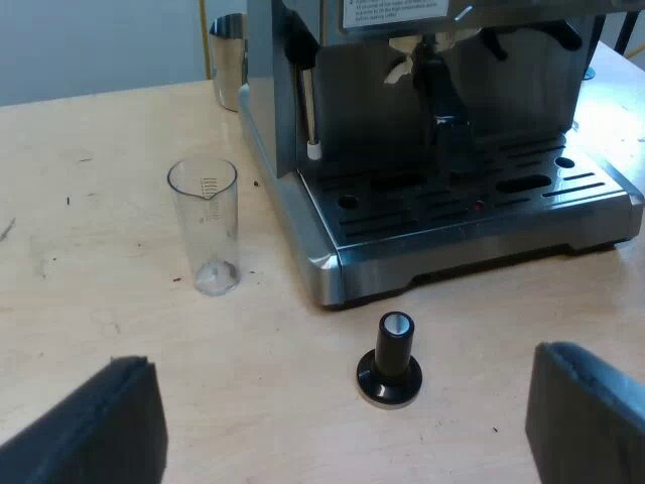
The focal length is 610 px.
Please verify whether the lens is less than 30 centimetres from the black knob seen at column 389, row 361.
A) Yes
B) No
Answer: B) No
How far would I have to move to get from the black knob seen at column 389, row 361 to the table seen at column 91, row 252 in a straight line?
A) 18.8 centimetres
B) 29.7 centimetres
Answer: B) 29.7 centimetres
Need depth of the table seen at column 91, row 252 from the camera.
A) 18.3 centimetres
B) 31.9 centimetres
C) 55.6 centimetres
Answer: C) 55.6 centimetres
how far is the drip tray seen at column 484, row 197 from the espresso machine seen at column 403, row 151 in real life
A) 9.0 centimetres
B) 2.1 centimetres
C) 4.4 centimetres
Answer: A) 9.0 centimetres
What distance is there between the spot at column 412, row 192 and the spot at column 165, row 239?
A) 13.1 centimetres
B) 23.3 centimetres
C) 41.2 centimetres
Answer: B) 23.3 centimetres
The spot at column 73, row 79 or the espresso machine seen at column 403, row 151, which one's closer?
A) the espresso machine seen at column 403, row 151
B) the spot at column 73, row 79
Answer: A) the espresso machine seen at column 403, row 151
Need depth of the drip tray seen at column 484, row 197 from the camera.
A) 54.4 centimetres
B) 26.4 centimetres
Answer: A) 54.4 centimetres
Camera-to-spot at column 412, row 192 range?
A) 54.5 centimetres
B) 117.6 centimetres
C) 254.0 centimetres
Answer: A) 54.5 centimetres
